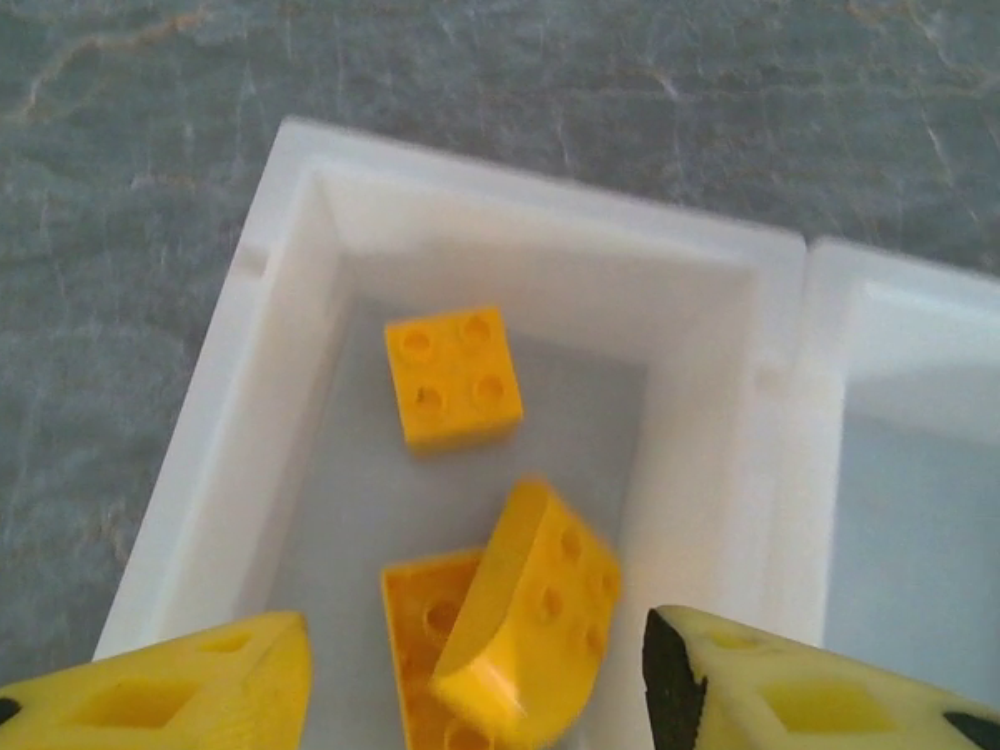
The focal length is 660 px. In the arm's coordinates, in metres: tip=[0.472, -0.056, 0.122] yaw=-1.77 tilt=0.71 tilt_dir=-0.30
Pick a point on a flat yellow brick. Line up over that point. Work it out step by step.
Flat yellow brick: at (418, 646)
Going straight down, the gripper lands at: (446, 609)
Error right in the picture: about -0.007 m
Error up in the picture: about -0.010 m
Picture right, in the arm's axes = (cos(yaw), sin(yaw)) = (cos(-1.77), sin(-1.77)) = (-0.198, -0.980)
Picture up, in the arm's axes = (-sin(yaw), cos(yaw)) = (0.980, -0.198)
Move = error right * picture right + error up * picture up = -0.007 * (-0.198, -0.980) + (-0.010) * (0.980, -0.198) = (-0.008, 0.009) m
Goal = tip + move = (0.472, -0.056) + (-0.008, 0.009) = (0.464, -0.047) m
Distance to move = sqrt((-0.008)^2 + 0.009^2) = 0.012 m
Lined up before the move (within 0.02 m)? 0.012 < 0.02, so yes
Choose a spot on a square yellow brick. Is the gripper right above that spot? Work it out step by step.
Square yellow brick: at (453, 376)
Going straight down, the gripper lands at: (446, 609)
Error right in the picture: about 0.001 m
Error up in the picture: about 0.058 m
Picture right, in the arm's axes = (cos(yaw), sin(yaw)) = (cos(-1.77), sin(-1.77)) = (-0.198, -0.980)
Picture up, in the arm's axes = (-sin(yaw), cos(yaw)) = (0.980, -0.198)
Move = error right * picture right + error up * picture up = 0.001 * (-0.198, -0.980) + 0.058 * (0.980, -0.198) = (0.057, -0.012) m
Goal = tip + move = (0.472, -0.056) + (0.057, -0.012) = (0.529, -0.068) m
Distance to move = sqrt(0.057^2 + (-0.012)^2) = 0.058 m
Lined up (within 0.02 m)? 0.058 >= 0.02, so no
